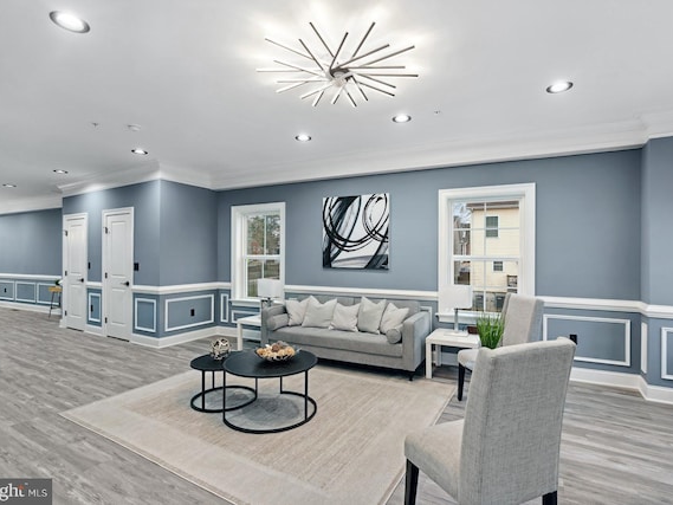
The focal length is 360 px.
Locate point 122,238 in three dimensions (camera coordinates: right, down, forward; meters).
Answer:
(-3.38, -0.22, 5.88)

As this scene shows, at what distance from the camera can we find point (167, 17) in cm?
205

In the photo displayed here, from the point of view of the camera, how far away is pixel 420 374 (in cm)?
407

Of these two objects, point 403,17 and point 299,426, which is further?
point 299,426

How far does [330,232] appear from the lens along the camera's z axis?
16.8 ft

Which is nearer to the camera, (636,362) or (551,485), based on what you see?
(551,485)

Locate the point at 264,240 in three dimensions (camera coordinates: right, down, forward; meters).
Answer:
(-1.16, -0.19, 5.91)

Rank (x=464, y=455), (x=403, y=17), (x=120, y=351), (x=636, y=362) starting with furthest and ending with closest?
1. (x=120, y=351)
2. (x=636, y=362)
3. (x=403, y=17)
4. (x=464, y=455)

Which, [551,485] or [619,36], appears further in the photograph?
[619,36]

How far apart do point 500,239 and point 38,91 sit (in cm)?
466

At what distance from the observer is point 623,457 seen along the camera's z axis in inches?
92.5

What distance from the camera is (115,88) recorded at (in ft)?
9.58

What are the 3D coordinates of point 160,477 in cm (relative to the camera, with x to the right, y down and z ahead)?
(-105, 134, 221)

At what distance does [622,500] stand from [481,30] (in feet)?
9.02

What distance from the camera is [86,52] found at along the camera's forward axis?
2.41 meters

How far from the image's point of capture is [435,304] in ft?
14.6

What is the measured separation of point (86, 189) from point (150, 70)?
4.80m

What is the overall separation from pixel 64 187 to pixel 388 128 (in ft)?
20.1

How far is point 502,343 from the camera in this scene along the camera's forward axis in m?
3.22

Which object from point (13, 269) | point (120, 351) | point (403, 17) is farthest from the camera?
point (13, 269)

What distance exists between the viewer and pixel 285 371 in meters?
2.80

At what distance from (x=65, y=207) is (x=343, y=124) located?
594cm

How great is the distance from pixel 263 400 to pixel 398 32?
10.1 ft
